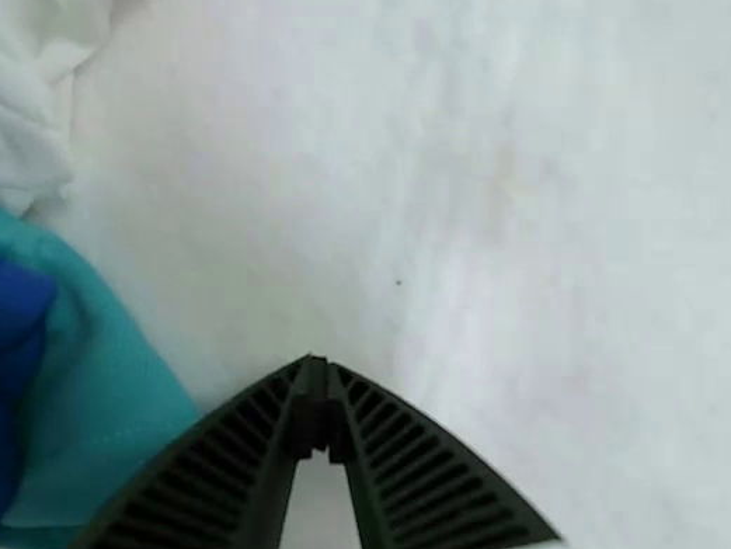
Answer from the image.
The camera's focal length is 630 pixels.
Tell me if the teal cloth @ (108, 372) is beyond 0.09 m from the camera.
Yes
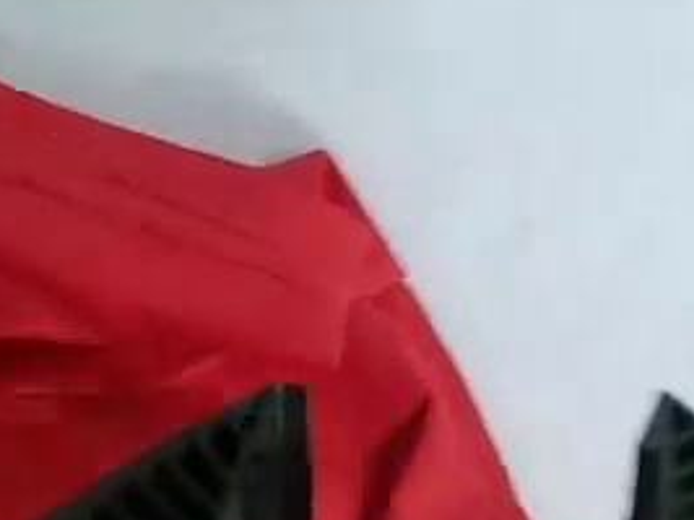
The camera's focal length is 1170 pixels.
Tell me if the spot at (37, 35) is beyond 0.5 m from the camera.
No
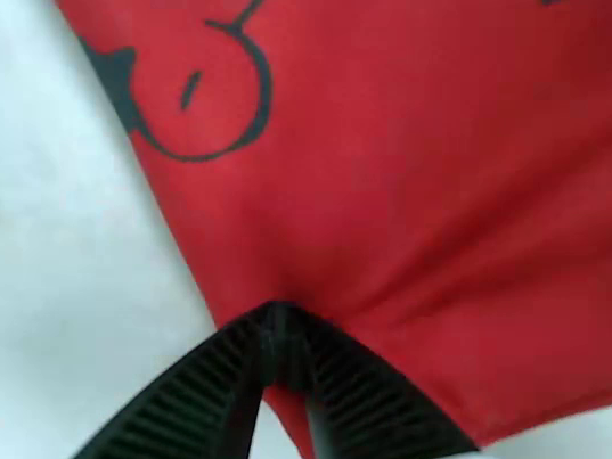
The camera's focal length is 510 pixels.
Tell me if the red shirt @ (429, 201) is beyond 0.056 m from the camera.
Yes
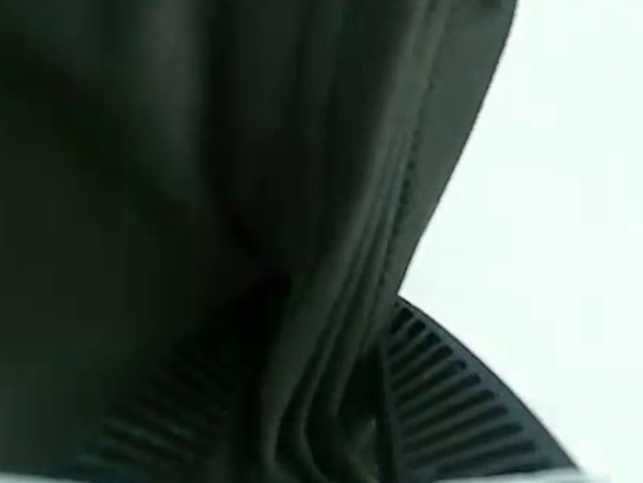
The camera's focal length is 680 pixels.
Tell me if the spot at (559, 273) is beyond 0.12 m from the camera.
Yes
